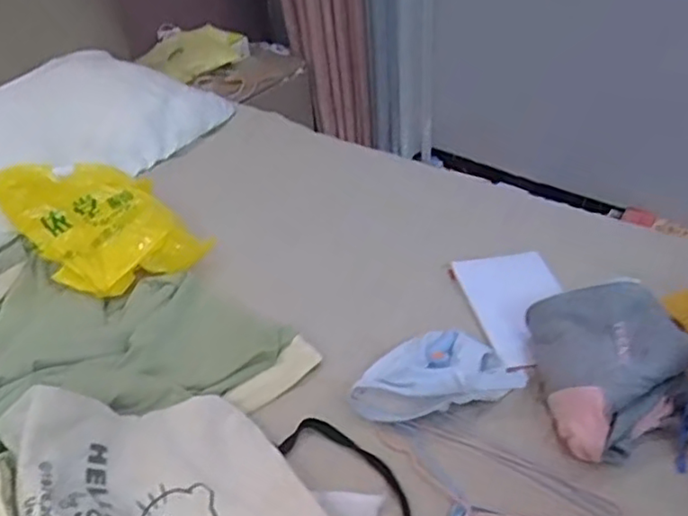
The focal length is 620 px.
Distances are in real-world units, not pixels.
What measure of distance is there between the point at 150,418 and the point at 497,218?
861mm

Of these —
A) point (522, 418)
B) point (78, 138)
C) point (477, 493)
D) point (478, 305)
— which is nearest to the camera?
point (477, 493)

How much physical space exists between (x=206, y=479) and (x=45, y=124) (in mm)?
834

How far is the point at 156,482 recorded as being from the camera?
0.643 meters

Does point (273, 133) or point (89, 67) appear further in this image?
point (273, 133)

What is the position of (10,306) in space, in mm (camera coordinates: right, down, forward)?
(-468, 69, 905)

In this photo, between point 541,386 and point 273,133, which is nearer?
point 541,386

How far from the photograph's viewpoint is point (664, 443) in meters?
0.704

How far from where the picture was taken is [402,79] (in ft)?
6.308

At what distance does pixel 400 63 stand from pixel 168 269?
46.39 inches

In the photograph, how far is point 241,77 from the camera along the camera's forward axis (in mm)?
1951

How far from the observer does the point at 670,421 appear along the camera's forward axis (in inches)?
27.87

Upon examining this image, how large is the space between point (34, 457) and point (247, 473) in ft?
0.666

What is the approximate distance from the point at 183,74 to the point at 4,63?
609mm

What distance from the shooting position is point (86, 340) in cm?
77.0

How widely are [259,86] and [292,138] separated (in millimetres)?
618

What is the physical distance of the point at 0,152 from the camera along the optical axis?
119.2cm

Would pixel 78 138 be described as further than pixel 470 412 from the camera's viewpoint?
Yes

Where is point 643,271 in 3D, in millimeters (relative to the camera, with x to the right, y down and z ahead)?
(671, 31, 1347)

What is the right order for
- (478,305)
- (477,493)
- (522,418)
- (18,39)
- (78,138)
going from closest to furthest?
(477,493), (522,418), (478,305), (78,138), (18,39)

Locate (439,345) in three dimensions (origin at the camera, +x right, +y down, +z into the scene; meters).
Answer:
(0.122, 0.112, 0.782)

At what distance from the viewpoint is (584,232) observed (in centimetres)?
126.1

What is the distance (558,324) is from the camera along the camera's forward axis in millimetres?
776
